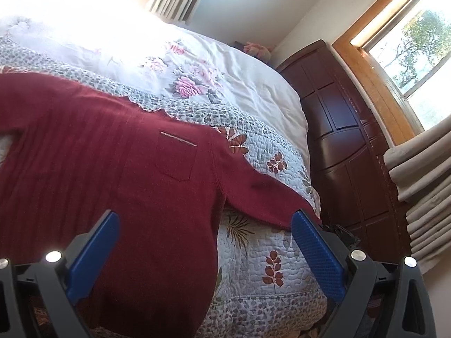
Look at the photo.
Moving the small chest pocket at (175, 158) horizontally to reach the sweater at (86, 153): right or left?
Left

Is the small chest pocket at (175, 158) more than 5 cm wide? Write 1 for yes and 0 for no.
1

